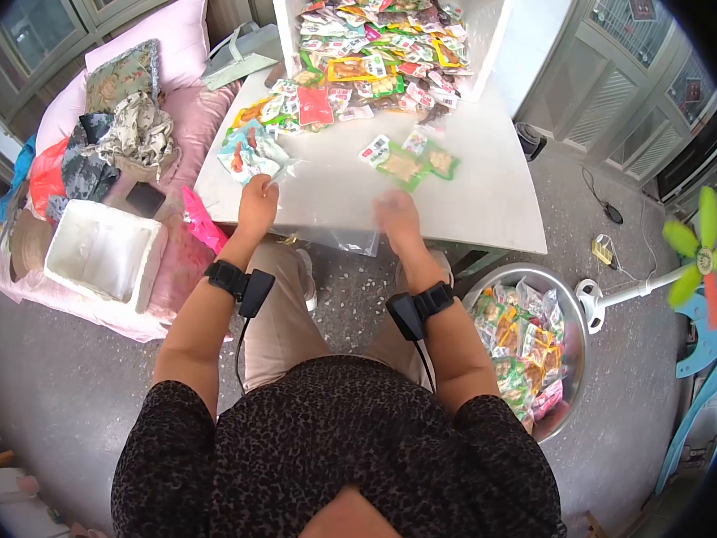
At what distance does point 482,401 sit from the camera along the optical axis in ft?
0.861

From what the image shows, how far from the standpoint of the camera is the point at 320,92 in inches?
21.39

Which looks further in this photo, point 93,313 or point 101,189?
point 101,189

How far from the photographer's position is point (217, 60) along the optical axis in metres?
0.685

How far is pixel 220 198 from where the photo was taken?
500 mm

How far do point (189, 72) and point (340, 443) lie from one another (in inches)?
42.85

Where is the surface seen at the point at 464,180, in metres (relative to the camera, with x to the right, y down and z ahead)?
(0.237, -0.194, 0.553)

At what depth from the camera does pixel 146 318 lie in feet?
1.563

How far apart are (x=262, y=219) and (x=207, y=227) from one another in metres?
0.195

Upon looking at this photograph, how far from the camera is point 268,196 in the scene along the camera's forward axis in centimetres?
39.4

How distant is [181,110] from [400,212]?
2.613 ft

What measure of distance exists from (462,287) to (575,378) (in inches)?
25.27

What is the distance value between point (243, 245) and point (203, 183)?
0.924ft

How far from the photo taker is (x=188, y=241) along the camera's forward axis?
1.924 ft

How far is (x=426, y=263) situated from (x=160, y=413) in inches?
14.52

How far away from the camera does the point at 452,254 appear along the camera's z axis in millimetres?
983

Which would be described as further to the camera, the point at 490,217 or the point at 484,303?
the point at 484,303

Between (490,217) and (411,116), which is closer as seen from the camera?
(490,217)

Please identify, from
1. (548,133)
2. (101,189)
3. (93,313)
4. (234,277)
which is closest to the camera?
(234,277)

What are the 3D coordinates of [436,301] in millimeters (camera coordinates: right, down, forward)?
(108, 44, 368)

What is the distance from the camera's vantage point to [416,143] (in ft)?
1.792

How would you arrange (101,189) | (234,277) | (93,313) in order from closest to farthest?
(234,277) < (93,313) < (101,189)

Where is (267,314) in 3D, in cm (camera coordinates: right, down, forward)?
(-16.4, 8.3, 47.7)
